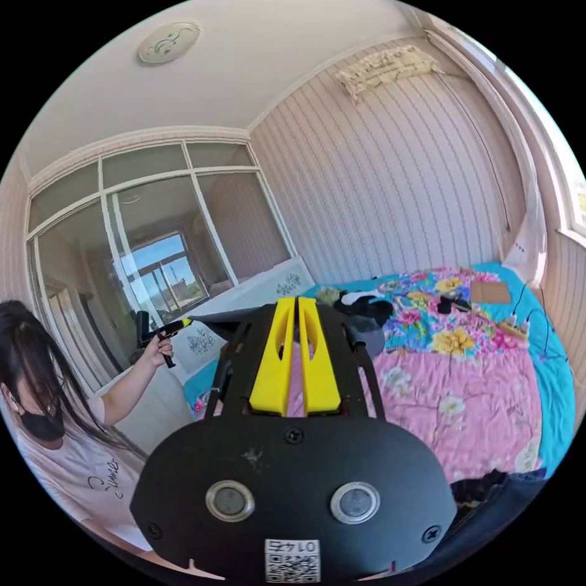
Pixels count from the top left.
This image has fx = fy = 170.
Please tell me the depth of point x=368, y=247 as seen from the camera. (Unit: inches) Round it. Roughly 59 inches
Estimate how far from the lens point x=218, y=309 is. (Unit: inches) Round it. Roughly 57 inches
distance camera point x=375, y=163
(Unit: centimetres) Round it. Roughly 110 centimetres
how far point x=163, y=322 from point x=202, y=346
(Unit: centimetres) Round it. Roughly 39 centimetres
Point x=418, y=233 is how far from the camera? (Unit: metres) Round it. Roughly 1.14 metres
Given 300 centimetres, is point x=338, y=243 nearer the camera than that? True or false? True
